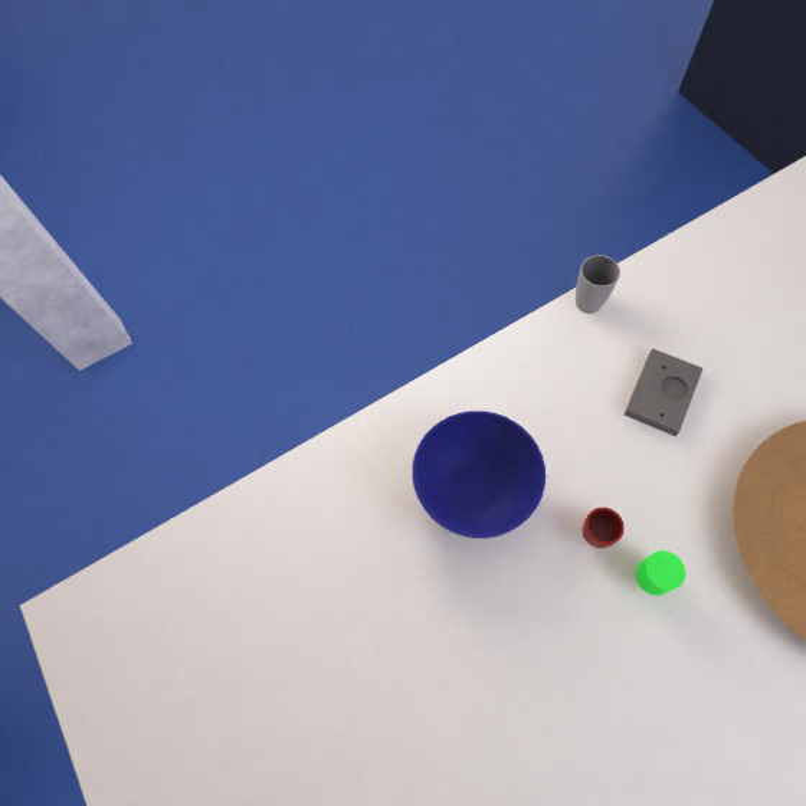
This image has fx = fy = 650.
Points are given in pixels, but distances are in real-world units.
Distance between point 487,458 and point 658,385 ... 22.6 cm
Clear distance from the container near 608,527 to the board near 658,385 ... 12.7 cm
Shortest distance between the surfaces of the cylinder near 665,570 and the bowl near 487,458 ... 12.3 cm
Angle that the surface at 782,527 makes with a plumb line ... 90°
